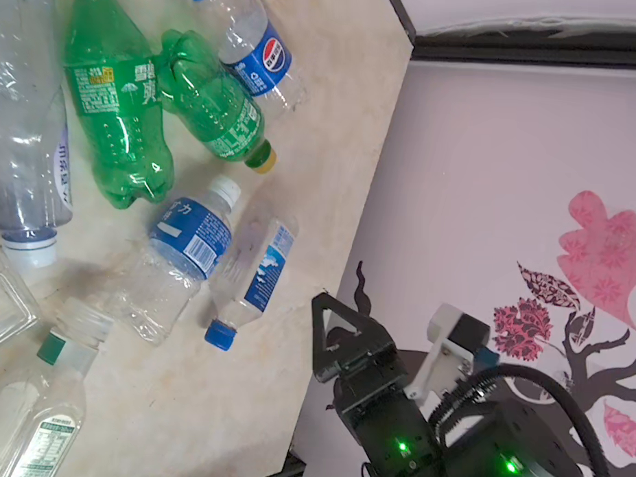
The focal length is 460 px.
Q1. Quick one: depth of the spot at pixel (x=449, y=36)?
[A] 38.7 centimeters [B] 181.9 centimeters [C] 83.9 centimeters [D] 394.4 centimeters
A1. [C] 83.9 centimeters

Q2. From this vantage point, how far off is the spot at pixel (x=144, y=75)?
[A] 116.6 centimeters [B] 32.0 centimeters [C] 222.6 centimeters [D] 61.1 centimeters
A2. [B] 32.0 centimeters

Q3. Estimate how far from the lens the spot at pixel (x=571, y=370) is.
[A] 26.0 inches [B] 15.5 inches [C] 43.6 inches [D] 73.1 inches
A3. [A] 26.0 inches

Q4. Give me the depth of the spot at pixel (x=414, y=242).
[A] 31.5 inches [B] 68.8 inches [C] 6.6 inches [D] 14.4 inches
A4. [A] 31.5 inches

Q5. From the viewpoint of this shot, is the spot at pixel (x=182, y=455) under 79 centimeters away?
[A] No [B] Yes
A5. [B] Yes

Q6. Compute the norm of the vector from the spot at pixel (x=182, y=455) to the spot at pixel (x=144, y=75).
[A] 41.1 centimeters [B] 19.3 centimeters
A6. [A] 41.1 centimeters

